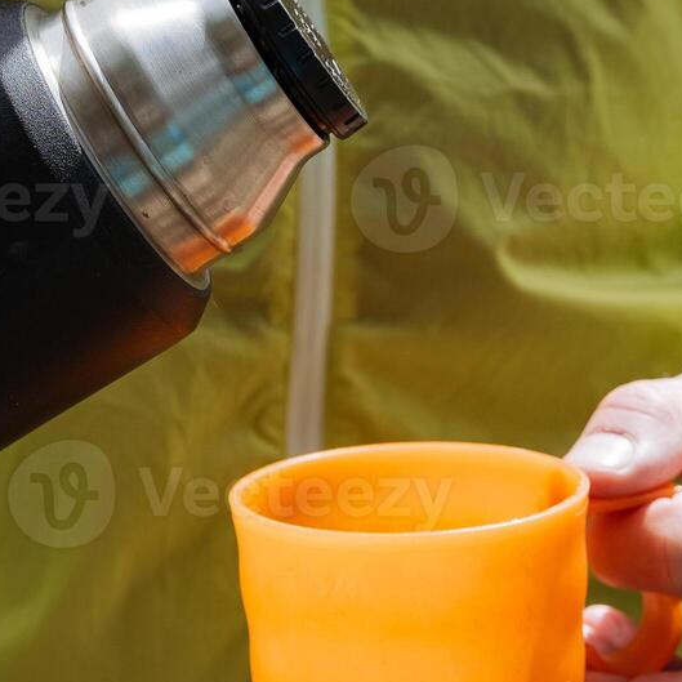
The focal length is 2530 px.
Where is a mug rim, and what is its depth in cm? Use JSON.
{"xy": [408, 535], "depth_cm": 53.3}
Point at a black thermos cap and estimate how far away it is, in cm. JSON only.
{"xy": [288, 40], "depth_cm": 54.0}
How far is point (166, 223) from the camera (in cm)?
54.5
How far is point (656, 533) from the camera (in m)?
0.59
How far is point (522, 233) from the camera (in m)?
0.70
